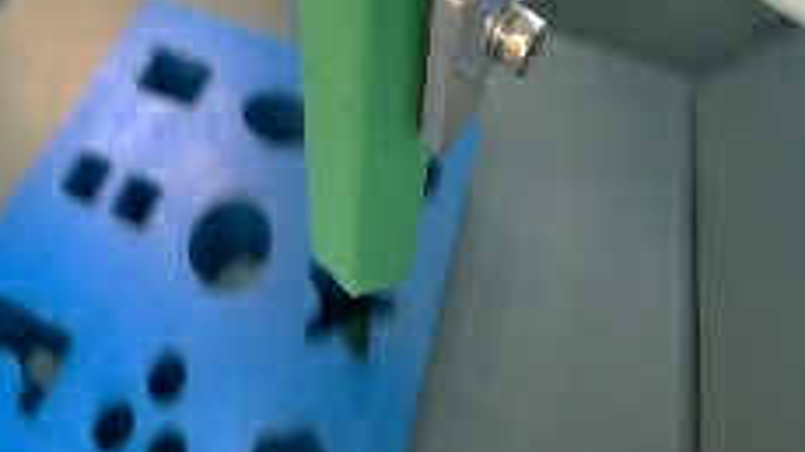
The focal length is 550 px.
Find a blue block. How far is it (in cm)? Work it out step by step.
Pixel: (131, 362)
Edge pixels: (6, 211), (409, 421)
Span in the image = √((409 - 6)² + (421 - 211)²) = 454 px
Physical span ≈ 22.5 cm
Depth = focal length × physical span / span in the image = 550 × 22.5 / 454 = 27.3 cm
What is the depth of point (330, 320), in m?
0.30
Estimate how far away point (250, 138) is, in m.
0.31
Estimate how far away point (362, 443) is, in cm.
23.8
